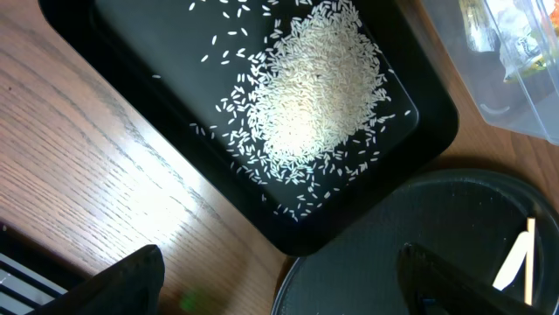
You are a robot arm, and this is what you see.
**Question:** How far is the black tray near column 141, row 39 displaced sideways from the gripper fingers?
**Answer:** 109 mm left

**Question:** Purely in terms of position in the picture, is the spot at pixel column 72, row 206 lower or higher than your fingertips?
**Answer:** higher

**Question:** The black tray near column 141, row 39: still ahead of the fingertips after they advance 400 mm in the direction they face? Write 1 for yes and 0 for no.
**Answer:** 0

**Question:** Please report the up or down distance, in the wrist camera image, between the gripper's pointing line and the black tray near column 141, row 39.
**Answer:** 58 mm up

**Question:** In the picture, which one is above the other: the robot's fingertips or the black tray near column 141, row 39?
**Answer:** the black tray near column 141, row 39

